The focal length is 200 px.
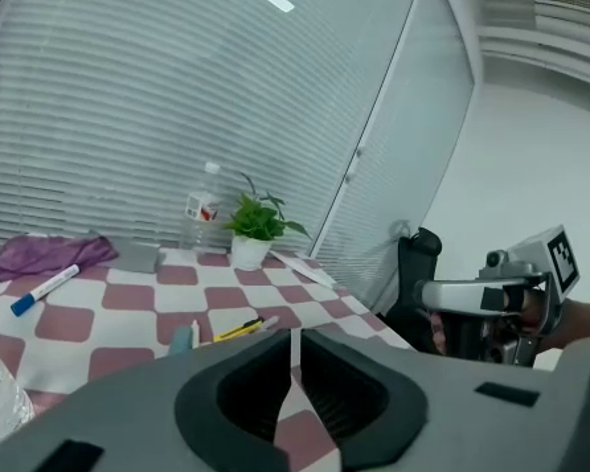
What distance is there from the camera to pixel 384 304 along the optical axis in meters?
1.643

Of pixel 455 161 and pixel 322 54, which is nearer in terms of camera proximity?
pixel 322 54

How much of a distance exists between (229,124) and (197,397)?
1.739 ft

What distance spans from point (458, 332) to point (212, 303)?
1.218ft

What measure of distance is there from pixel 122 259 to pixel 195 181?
0.251 meters

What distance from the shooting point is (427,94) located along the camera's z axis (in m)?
0.801

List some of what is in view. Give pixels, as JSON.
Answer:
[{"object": "marker", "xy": [46, 288]}]

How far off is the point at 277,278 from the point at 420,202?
1.254 metres

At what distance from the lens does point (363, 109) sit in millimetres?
638

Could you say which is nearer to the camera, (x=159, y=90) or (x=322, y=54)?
(x=159, y=90)

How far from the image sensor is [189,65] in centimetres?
32.3

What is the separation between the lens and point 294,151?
0.582m

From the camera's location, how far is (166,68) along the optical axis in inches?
11.79

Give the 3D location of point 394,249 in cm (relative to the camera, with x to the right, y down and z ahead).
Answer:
(74.1, 10.1, 138.8)

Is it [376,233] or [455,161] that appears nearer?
[376,233]

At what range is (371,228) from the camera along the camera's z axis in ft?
3.427

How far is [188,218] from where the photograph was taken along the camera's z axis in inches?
16.02

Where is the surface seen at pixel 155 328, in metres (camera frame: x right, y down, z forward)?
(-0.208, 0.140, 0.248)
